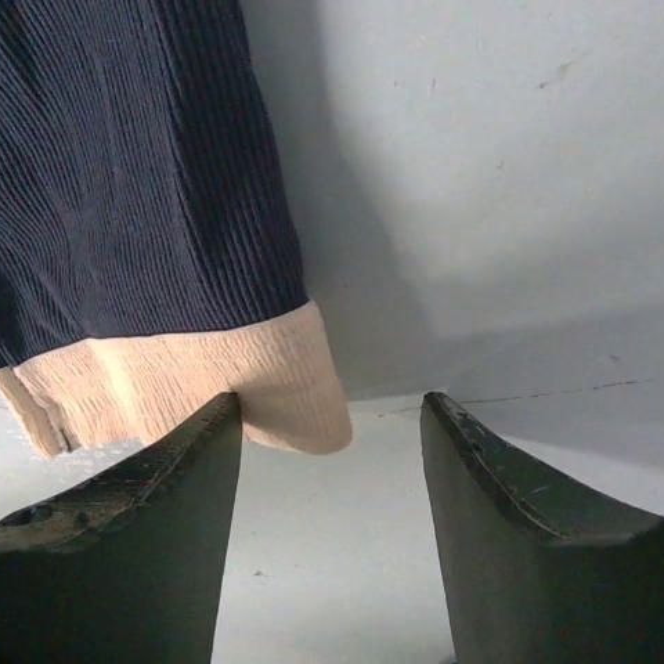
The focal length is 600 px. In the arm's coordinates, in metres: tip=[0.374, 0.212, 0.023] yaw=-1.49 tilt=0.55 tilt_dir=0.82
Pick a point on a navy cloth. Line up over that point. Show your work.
Navy cloth: pixel (36, 132)
Going straight down, the gripper lands at: (330, 402)
Error right in the picture ≈ -0.085 m
Error up in the picture ≈ 0.060 m
Picture right, in the arm's axes = (cos(yaw), sin(yaw)) = (cos(-1.49), sin(-1.49)) = (0.081, -0.997)
Picture up, in the arm's axes = (-sin(yaw), cos(yaw)) = (0.997, 0.081)
Move = error right · picture right + error up · picture up = -0.085 · (0.081, -0.997) + 0.060 · (0.997, 0.081) = (0.053, 0.090) m
Target = tip + move = (0.374, 0.212) + (0.053, 0.090) = (0.427, 0.302) m
Distance to move = √(0.053² + 0.090²) = 0.104 m
Lined up before moving (within 0.02 m)? 0.104 ≥ 0.02, so no
